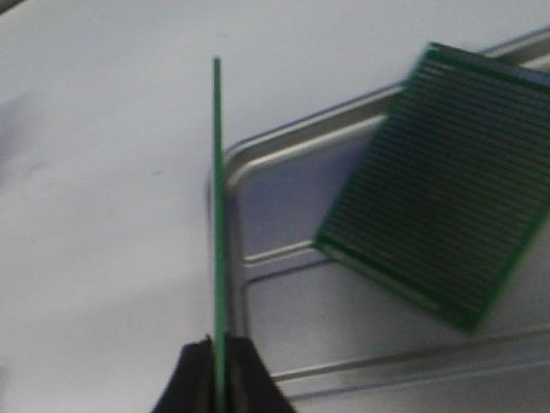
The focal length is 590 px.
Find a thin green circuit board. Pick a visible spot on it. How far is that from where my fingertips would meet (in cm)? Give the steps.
Where the fingertips would meet: pixel (223, 387), depth ≈ 11.7 cm
Thin green circuit board: pixel (451, 189), depth ≈ 19.6 cm
Ahead = object depth - fingertip depth = 19.6 - 11.7 = 7.9 cm
Right of the fingertips ≈ 7.7 cm
Down from the fingertips ≈ -4.3 cm
Straight-line distance = sqrt(ahead^2 + right^2 + down^2) = sqrt(7.9^2 + 7.7^2 + (-4.3)^2) = 11.8 cm
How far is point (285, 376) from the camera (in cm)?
20.9
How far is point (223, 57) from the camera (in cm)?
27.2
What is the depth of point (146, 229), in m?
0.264
